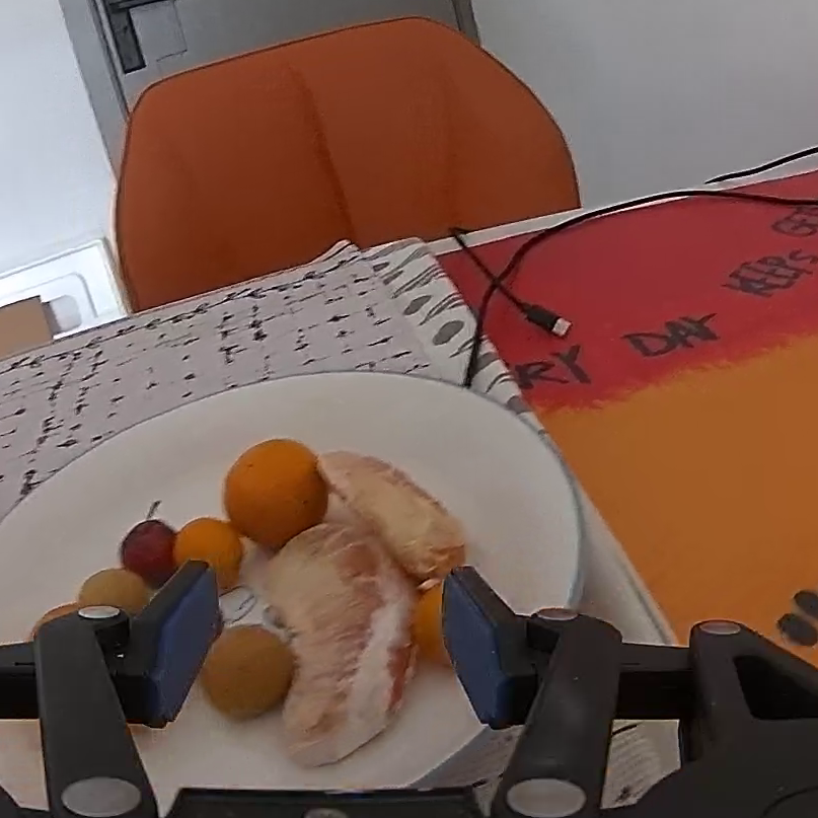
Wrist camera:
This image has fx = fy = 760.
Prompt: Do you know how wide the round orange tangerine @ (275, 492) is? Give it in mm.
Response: roughly 38mm

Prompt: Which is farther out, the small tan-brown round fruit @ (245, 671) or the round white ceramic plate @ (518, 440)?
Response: Farther: the round white ceramic plate

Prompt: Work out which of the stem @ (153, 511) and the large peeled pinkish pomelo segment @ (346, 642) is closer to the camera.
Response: The large peeled pinkish pomelo segment sits closer.

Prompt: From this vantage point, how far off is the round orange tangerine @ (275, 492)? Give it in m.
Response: The camera is 0.254m from the round orange tangerine @ (275, 492).

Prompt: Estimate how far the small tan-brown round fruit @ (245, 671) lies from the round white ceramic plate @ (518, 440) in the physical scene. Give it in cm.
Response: My estimate is 11.0cm.

